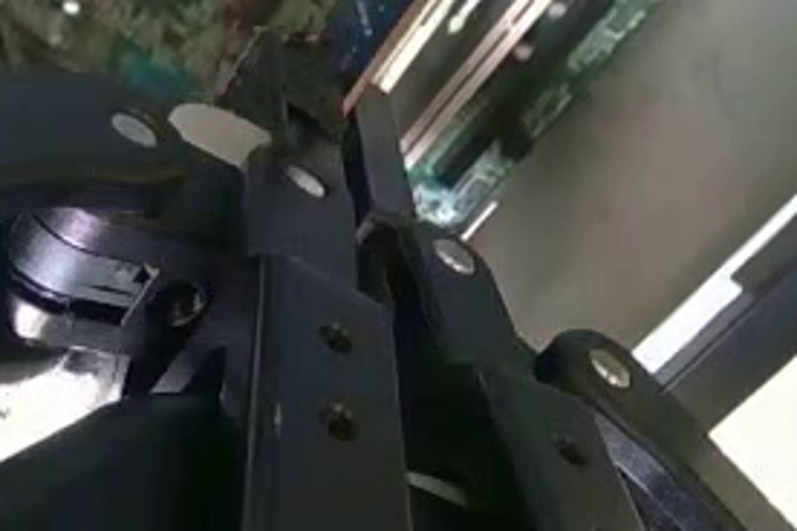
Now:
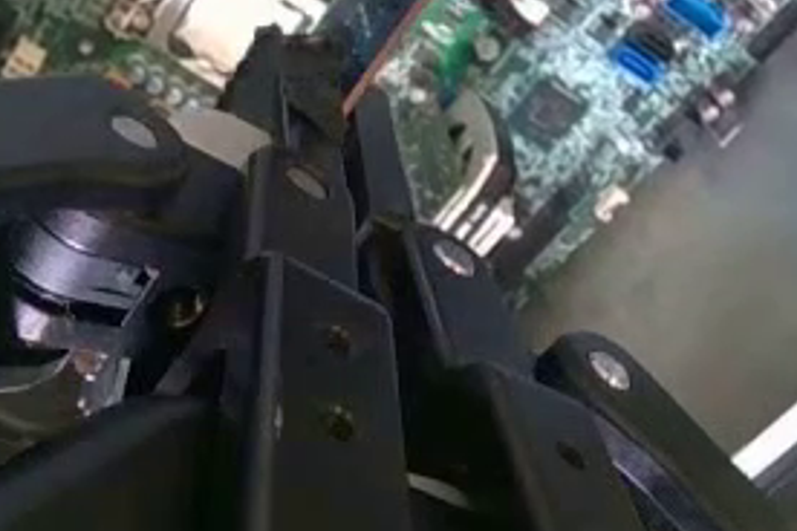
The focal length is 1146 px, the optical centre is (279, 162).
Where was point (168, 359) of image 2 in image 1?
on the gripper
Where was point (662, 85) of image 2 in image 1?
out of view
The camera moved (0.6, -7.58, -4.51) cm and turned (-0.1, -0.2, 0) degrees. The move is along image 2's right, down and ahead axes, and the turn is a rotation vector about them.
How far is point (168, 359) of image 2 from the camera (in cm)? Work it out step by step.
Same point in image 1: it moves with the camera, so can't triangulate
Depth by eye ≈ 11.0 cm
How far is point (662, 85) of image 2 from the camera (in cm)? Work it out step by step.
Same point in image 1: out of view, so can't triangulate
Depth by eye ≈ 39.6 cm
